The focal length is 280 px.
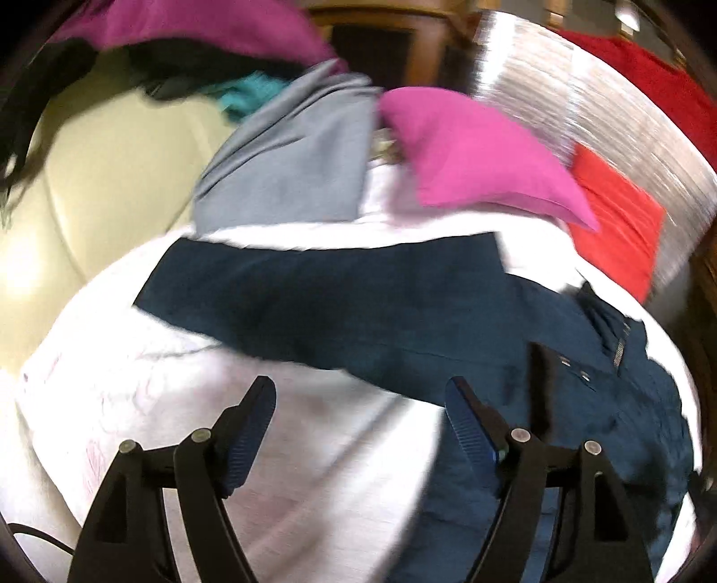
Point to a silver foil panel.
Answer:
(582, 112)

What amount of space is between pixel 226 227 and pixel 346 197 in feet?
0.586

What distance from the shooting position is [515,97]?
1.800ft

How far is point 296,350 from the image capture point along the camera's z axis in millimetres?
203

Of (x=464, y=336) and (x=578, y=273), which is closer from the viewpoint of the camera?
(x=464, y=336)

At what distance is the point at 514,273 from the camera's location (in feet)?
1.211

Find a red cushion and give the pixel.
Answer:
(618, 224)

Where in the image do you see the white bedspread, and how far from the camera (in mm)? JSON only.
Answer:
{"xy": [313, 470], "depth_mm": 166}

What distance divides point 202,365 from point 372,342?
143mm

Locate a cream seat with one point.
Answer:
(90,179)

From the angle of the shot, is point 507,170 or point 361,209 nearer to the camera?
point 507,170

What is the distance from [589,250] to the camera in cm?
50.2

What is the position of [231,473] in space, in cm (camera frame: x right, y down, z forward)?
(-3.6, 4.7, 6.2)

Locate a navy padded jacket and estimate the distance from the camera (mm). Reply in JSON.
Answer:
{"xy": [559, 403], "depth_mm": 204}

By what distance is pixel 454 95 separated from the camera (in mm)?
340

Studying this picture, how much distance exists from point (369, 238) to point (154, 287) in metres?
0.275

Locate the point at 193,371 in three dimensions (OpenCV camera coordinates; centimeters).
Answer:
(-13.8, 5.4, 19.8)

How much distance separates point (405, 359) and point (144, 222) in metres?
0.368

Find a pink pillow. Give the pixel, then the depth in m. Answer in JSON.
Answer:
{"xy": [474, 152], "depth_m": 0.291}

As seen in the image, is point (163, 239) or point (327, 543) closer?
point (327, 543)

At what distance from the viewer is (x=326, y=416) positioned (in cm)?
19.3

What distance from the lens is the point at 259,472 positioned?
158mm

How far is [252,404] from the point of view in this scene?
86 millimetres
